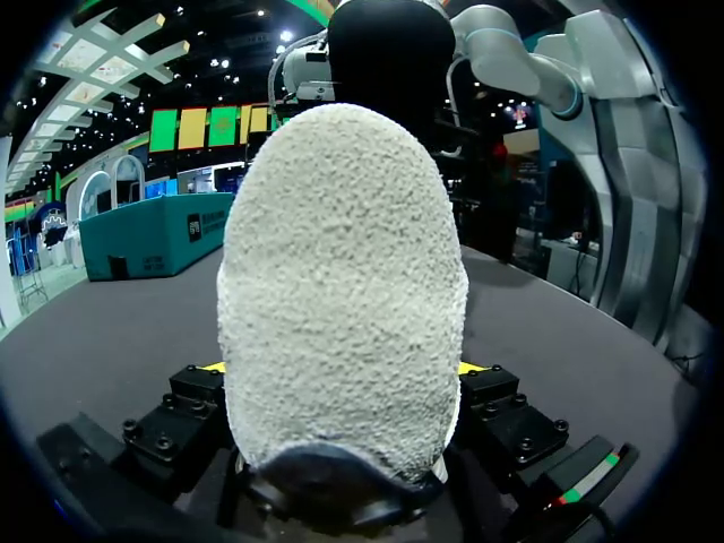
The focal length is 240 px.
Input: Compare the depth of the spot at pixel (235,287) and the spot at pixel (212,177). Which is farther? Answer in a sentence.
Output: The spot at pixel (212,177) is farther.
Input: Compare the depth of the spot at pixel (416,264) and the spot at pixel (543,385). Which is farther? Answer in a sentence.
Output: The spot at pixel (543,385) is farther.
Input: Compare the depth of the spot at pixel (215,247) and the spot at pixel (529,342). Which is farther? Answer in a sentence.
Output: The spot at pixel (215,247) is farther.
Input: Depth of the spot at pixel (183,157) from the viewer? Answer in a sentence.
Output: I'd estimate 371.7 cm.
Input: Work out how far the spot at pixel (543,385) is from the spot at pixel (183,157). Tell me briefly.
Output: Straight line: 571.3 cm.
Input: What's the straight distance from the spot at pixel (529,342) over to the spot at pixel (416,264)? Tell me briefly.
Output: Just about 19.3 cm.
